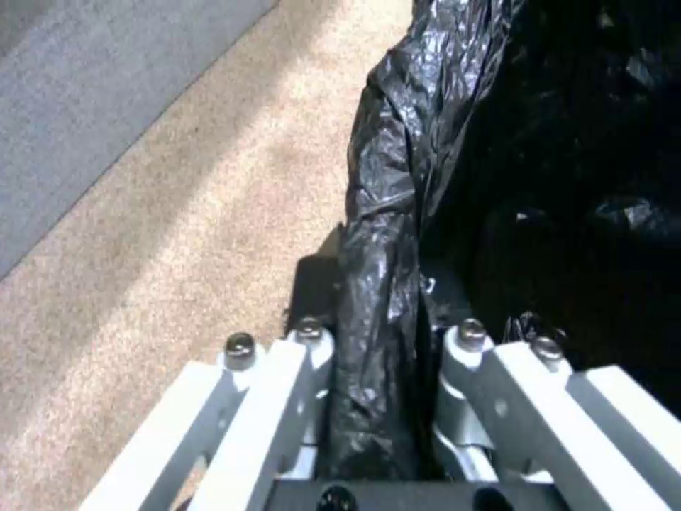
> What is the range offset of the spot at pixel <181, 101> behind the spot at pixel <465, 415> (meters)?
~0.304 meters.
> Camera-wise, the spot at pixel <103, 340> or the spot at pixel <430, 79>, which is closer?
The spot at pixel <430, 79>.
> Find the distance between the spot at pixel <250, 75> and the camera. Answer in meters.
~0.411 meters.
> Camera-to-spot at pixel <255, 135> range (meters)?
~0.383 meters.
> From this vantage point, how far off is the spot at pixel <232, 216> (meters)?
~0.354 meters.
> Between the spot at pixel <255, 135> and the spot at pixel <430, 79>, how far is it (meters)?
~0.291 meters.
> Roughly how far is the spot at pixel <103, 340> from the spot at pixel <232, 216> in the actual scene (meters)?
~0.145 meters.
